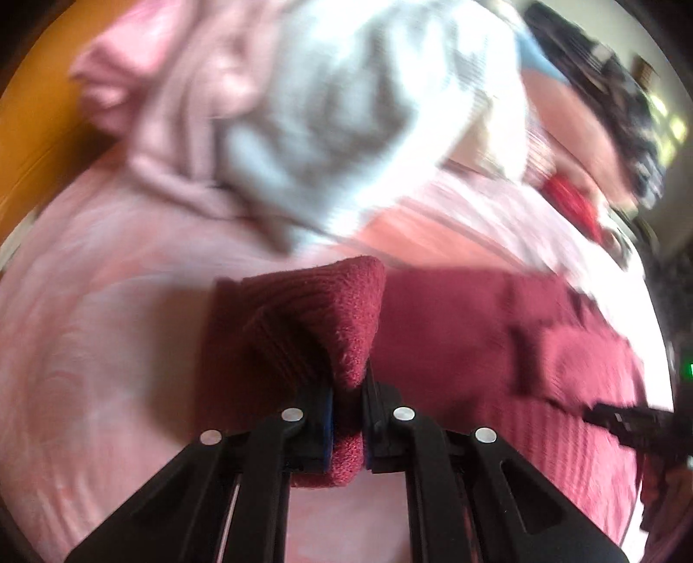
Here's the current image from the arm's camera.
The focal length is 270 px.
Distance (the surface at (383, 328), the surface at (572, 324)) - 28.5 cm
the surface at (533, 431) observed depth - 17.9 cm
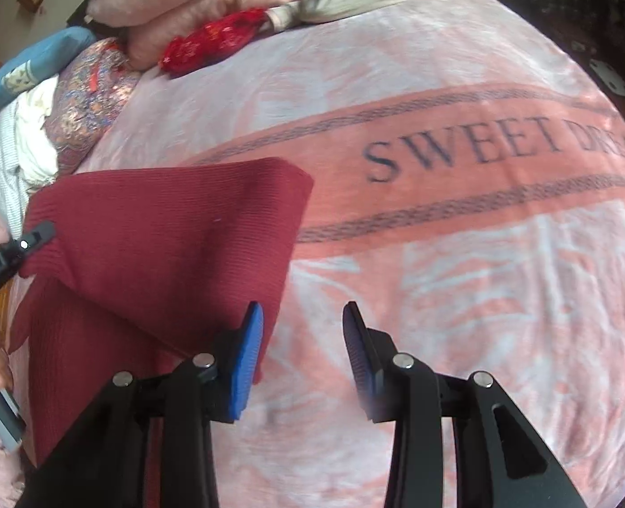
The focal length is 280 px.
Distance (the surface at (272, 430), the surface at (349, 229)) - 15.0 cm
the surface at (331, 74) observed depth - 26.2 cm
